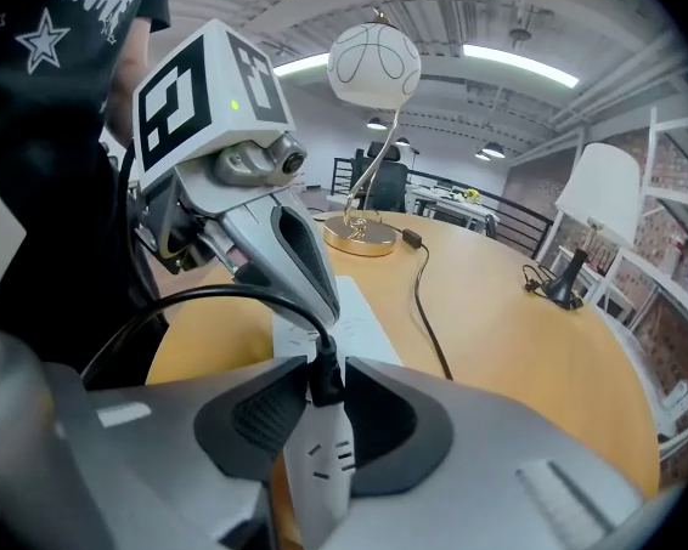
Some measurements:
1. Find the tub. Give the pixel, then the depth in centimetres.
No tub in view, so I can't say.
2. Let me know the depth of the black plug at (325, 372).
9.9 centimetres
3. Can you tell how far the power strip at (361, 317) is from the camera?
18.0 centimetres
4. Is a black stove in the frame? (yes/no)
no
